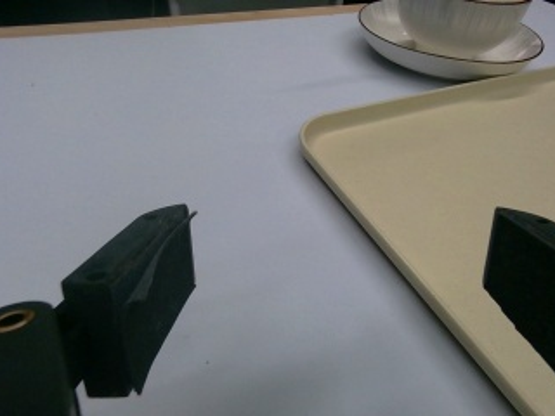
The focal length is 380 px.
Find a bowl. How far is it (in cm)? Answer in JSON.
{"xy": [458, 28], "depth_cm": 31.6}
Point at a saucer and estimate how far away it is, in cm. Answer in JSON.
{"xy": [444, 66], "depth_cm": 32.3}
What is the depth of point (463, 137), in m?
0.28
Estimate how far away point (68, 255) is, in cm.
18.0
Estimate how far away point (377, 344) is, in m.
0.16
